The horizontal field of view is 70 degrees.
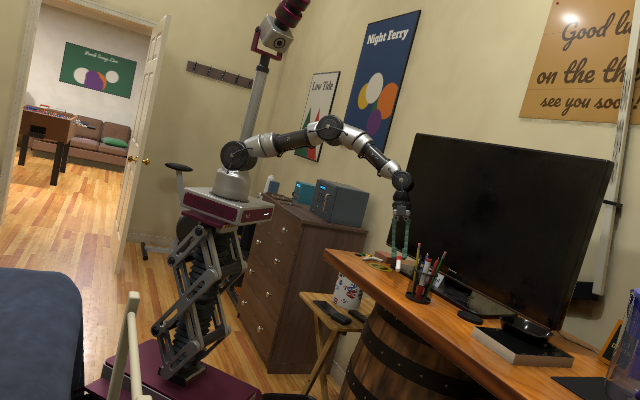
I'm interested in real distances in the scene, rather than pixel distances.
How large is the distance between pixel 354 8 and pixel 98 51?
6.842m

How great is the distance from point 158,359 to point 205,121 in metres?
2.969

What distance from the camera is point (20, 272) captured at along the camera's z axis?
5.645 feet

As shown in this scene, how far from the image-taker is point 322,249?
2695 mm

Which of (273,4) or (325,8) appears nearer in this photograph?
(325,8)

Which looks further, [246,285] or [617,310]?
[246,285]

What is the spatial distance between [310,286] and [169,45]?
9.442 ft

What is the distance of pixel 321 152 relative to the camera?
3.622m

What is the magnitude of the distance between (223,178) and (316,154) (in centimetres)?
189.1

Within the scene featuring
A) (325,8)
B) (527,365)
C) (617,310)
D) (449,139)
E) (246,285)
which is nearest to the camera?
(527,365)

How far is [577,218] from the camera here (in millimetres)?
1295

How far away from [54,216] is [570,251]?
4884mm

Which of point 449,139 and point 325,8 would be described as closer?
point 449,139

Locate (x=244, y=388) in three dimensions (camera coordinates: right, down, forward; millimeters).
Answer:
(-332, 829, 2030)

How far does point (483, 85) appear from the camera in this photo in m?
2.151

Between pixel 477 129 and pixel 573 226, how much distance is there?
3.040 ft

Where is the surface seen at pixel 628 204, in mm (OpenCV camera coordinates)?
(987, 14, 1476)

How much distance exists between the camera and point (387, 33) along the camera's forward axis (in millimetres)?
2996

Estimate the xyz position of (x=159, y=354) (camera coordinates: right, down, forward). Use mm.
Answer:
(-737, 709, 2118)

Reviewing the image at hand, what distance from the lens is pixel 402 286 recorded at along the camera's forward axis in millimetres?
1580

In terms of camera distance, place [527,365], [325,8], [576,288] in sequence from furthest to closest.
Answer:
[325,8] → [576,288] → [527,365]

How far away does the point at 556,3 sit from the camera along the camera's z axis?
1847mm

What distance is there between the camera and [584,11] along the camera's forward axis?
1.734 m
